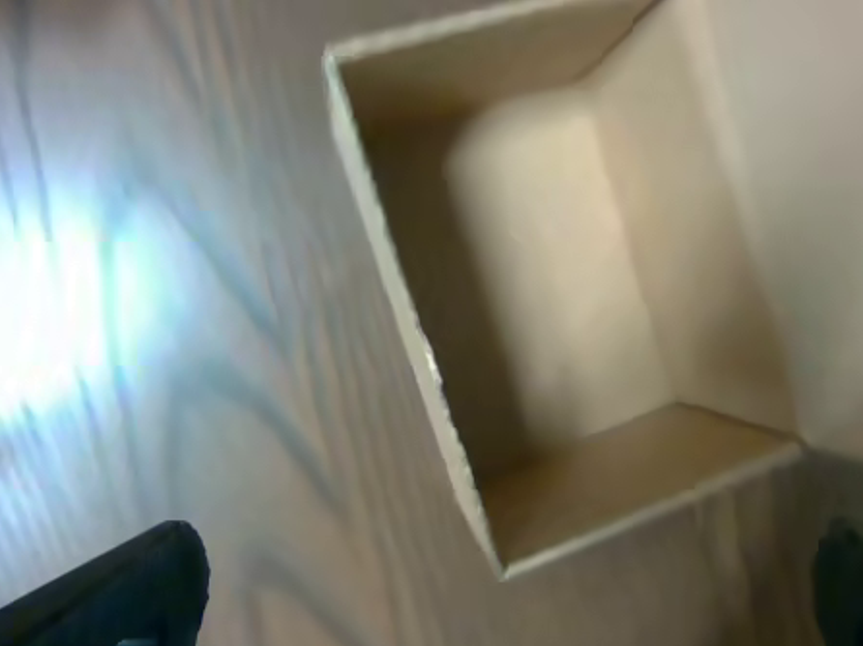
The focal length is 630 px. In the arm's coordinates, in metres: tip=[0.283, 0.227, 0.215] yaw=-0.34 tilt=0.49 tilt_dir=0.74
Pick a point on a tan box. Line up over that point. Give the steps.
Tan box: at (699, 190)
Spot straight below the gripper: (392, 409)
Gap right in the picture ≈ 0.119 m
Gap up in the picture ≈ 0.098 m
Picture right, in the arm's axes = (cos(yaw), sin(yaw)) = (cos(-0.34), sin(-0.34)) = (0.943, -0.333)
Picture up, in the arm's axes = (-sin(yaw), cos(yaw)) = (0.333, 0.943)
Move = gap right × picture right + gap up × picture up = 0.119 × (0.943, -0.333) + 0.098 × (0.333, 0.943) = (0.145, 0.053) m
Goal = tip + move = (0.283, 0.227) + (0.145, 0.053) = (0.428, 0.280) m
Distance to move = √(0.145² + 0.053²) = 0.154 m
Lined up to begin with (within 0.02 m)? 0.154 ≥ 0.02, so no
